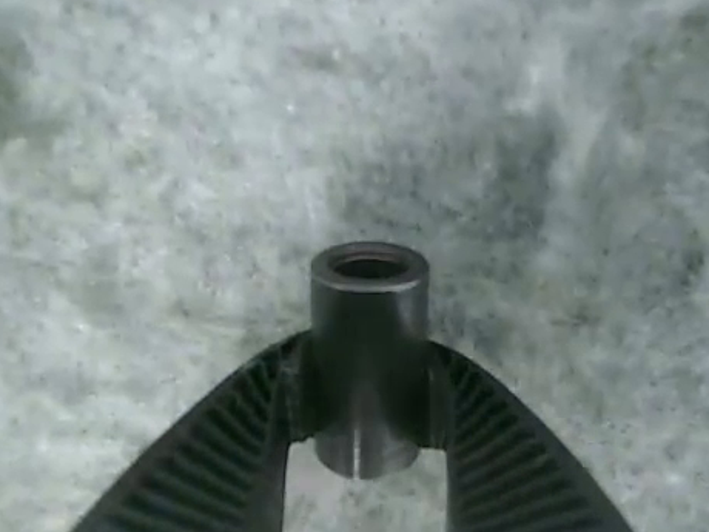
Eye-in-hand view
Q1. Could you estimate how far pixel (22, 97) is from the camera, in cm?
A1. 12.8

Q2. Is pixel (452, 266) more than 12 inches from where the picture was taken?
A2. No

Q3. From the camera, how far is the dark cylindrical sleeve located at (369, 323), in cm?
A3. 10.7

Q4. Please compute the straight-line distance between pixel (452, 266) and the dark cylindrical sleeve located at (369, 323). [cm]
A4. 2.9

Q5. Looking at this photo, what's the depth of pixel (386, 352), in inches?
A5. 4.3

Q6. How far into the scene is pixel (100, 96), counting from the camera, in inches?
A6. 5.0

